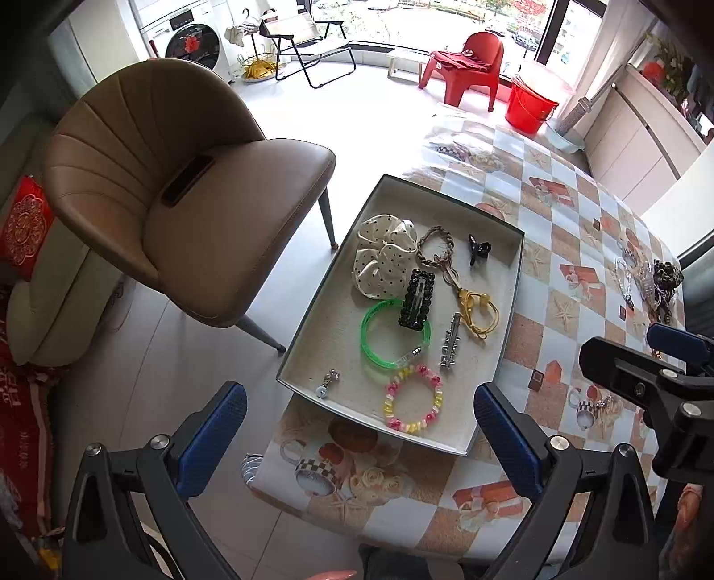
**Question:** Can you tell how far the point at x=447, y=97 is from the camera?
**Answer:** 124.2 cm

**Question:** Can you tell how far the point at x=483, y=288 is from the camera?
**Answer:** 32.4 cm

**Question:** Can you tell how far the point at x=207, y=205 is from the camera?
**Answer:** 52.2 cm

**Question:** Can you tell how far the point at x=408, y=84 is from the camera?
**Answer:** 142.5 cm

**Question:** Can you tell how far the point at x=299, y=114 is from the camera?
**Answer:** 129.5 cm

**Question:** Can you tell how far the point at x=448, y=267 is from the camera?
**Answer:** 32.8 cm

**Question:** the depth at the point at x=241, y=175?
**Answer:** 54.8 cm

